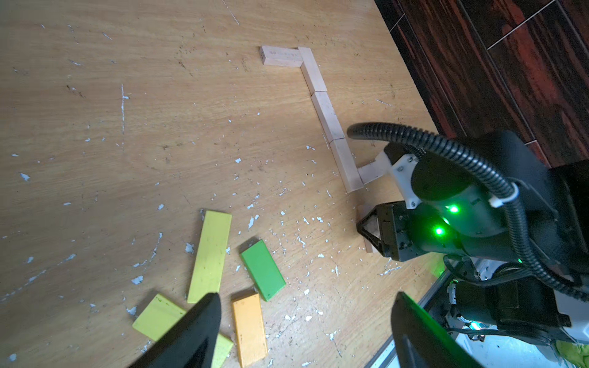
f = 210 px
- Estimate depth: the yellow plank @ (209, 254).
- 22.4 cm.
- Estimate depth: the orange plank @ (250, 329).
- 22.2 cm.
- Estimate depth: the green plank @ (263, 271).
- 24.2 cm.
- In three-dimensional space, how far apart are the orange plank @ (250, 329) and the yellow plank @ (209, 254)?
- 8.6 cm.
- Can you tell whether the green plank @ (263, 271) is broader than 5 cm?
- No.
